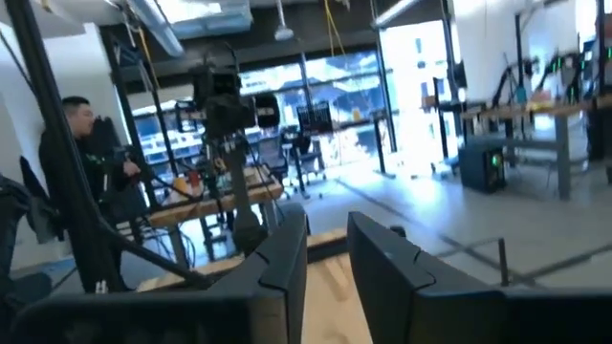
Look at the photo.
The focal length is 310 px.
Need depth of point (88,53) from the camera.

3.83 m

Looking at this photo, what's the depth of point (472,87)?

4.03 m

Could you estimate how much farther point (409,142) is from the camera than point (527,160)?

1.29 m

